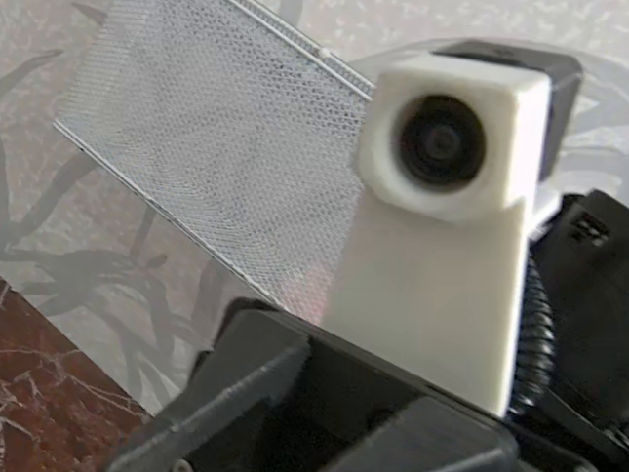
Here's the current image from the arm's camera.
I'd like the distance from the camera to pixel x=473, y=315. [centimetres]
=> 18.8 centimetres
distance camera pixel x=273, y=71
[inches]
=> 25.2 inches
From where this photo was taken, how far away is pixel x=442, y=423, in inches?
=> 6.6 inches
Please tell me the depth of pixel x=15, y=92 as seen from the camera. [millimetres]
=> 710 millimetres
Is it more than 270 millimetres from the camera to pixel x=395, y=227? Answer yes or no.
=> no
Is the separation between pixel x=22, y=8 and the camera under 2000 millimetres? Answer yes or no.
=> yes
